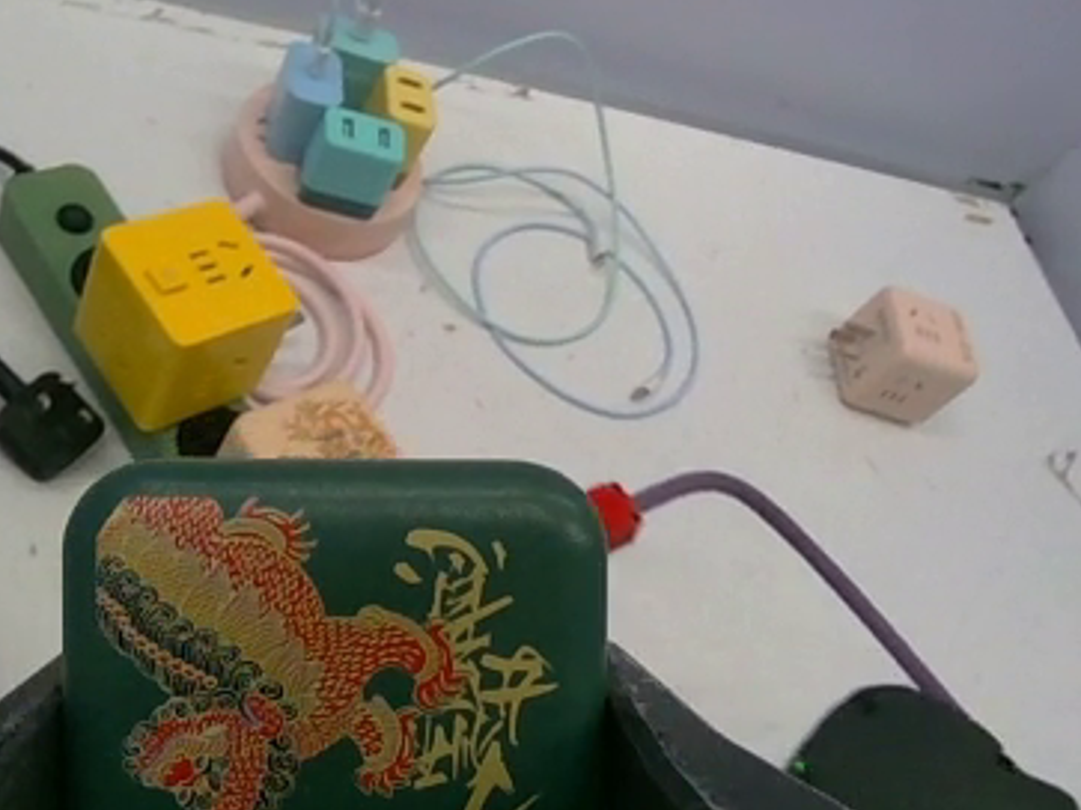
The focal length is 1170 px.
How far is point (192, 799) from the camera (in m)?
0.095
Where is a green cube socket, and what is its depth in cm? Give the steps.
Position in the image: (340, 665)
Endpoints: (67, 731), (600, 731)
Size in pixels = 600 - 67 = 533 px
Physical size ≈ 5.3 cm
Distance from the camera = focal length × physical size / size in pixels = 1170 × 5.3 / 533 = 11.6 cm
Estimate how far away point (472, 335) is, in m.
0.605
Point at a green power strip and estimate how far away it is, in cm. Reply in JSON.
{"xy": [55, 212], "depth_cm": 50.1}
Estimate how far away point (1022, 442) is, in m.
0.755
